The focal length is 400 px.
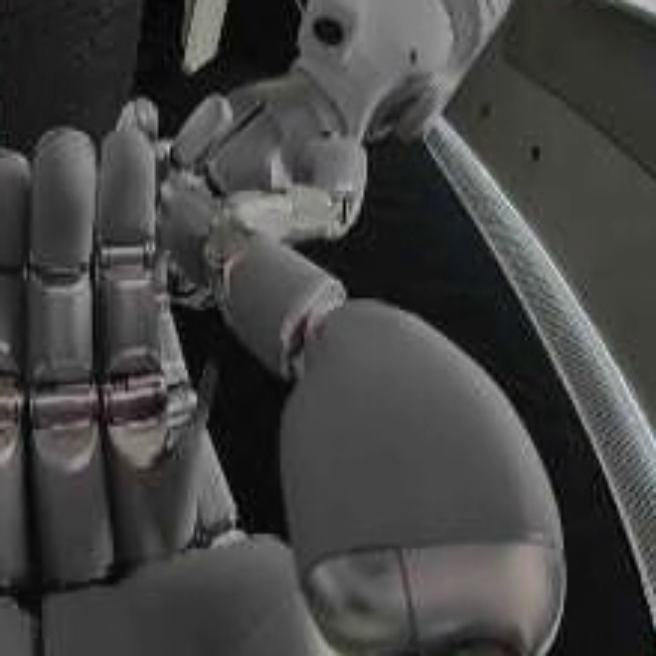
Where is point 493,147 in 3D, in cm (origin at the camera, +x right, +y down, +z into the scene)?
(107.5, -88.9, 236.0)

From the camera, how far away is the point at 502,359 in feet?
5.401

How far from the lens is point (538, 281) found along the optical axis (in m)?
1.990

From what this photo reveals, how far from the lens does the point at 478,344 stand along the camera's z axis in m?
1.633

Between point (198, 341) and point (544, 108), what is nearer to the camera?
point (198, 341)

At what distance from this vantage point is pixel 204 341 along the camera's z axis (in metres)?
1.000

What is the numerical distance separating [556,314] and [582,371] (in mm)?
280

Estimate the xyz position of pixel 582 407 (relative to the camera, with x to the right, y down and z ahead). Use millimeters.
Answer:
(1170, 289, 1651)

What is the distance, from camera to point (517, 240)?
7.052 ft

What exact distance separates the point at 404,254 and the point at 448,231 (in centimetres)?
57.3

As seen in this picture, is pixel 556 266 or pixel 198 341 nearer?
pixel 198 341

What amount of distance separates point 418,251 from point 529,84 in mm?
1105

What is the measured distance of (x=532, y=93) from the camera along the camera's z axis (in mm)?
1997

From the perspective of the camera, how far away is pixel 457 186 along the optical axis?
8.900ft

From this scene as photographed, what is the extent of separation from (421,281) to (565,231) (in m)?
0.820

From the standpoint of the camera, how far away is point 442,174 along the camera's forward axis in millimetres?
2825

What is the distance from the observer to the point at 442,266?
1903mm

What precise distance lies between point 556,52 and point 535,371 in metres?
1.316

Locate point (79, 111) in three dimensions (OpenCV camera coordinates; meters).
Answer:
(-0.270, -0.195, 0.357)

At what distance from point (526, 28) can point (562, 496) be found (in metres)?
1.978
